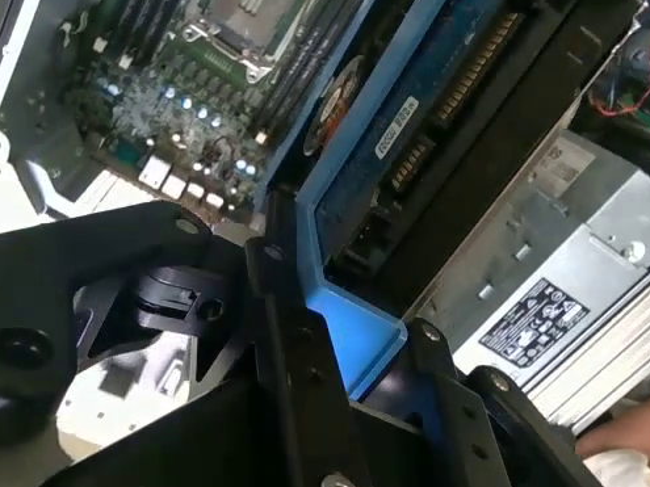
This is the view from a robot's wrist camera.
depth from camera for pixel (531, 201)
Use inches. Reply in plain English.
In camera coordinates, pixel (531, 201) has a depth of 15.1 inches.

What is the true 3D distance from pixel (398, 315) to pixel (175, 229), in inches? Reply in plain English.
The distance separating pixel (398, 315) and pixel (175, 229) is roughly 2.2 inches.

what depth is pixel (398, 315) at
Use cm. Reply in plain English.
Looking through the camera, pixel (398, 315) is about 12.6 centimetres away.

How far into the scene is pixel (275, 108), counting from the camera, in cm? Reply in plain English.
Pixel (275, 108) sits 42.2 centimetres from the camera.

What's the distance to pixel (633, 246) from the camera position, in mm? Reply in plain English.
From where the picture was taken, pixel (633, 246) is about 342 millimetres away.

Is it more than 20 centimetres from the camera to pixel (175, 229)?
Nope

